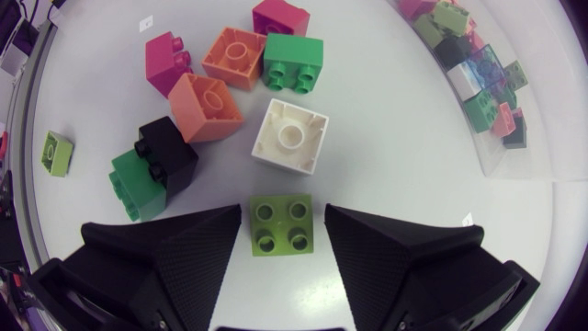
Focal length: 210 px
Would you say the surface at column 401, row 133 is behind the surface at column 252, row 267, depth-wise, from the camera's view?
Yes.

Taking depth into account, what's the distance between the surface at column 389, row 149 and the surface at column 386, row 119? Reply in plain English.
It's about 22 millimeters.

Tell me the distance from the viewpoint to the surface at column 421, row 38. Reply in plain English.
Approximately 149 millimeters.

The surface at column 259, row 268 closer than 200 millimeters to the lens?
Yes.

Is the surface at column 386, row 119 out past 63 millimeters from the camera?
Yes.

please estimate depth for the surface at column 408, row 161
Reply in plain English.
I'd estimate 130 millimeters.

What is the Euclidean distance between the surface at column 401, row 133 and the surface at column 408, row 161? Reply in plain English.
That's roughly 20 millimeters.

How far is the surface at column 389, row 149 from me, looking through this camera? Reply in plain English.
Estimated at 130 millimeters.

